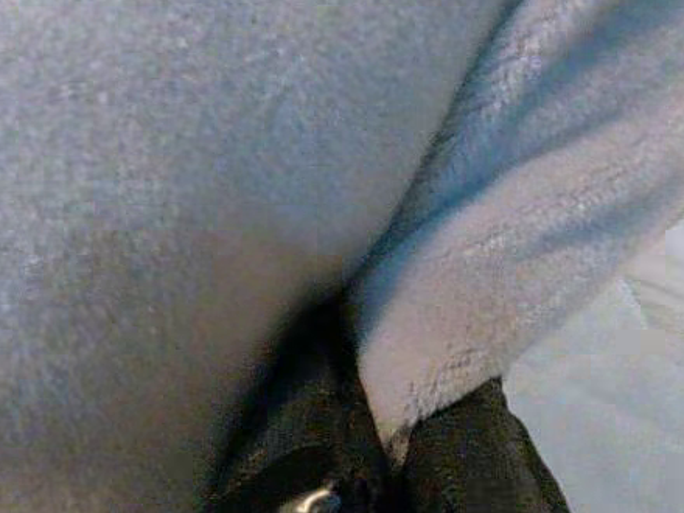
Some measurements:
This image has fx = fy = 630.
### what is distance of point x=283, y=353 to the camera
74 mm or so.

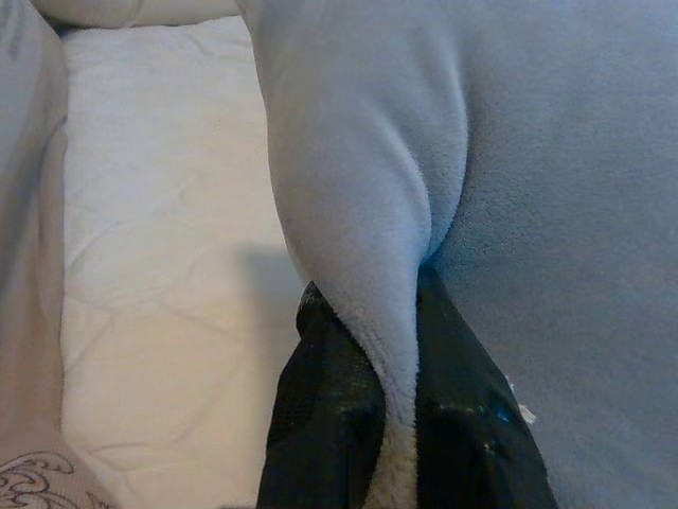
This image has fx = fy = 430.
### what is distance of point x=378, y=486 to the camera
63 mm or so.

